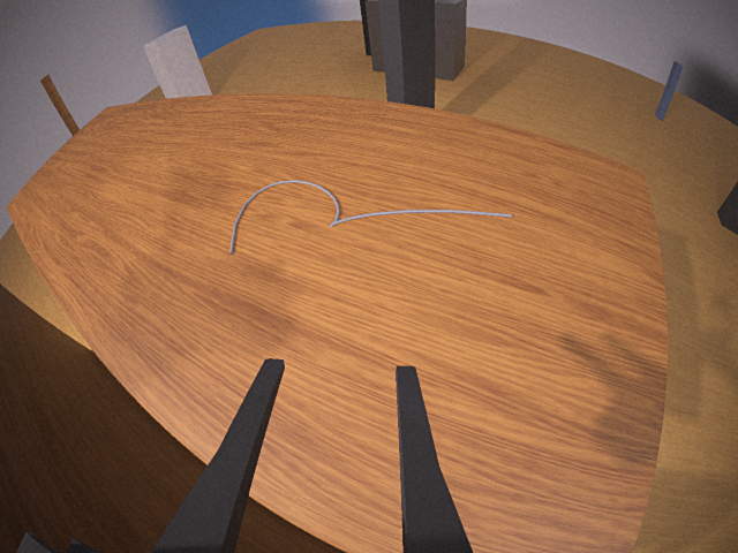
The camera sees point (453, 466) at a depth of 8 inches.
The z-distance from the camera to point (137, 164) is 20 inches.
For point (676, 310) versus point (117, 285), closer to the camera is point (117, 285).
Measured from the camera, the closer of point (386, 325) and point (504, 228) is point (386, 325).
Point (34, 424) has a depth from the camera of 13 inches.
